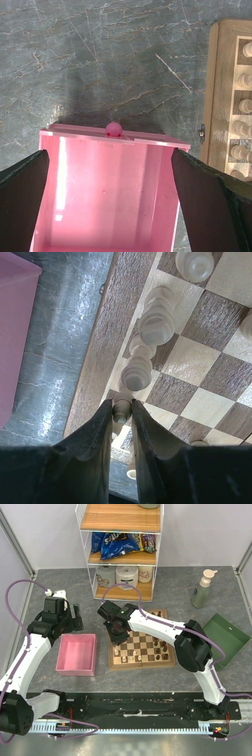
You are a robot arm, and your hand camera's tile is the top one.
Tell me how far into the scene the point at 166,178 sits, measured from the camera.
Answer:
10.9 inches.
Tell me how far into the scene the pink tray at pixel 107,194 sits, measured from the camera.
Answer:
11.7 inches.
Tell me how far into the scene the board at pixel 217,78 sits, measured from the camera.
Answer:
11.1 inches.
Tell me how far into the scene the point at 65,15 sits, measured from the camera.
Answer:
10.6 inches.
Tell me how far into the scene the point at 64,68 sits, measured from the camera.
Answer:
10.9 inches.
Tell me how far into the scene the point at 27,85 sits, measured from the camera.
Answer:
10.7 inches.
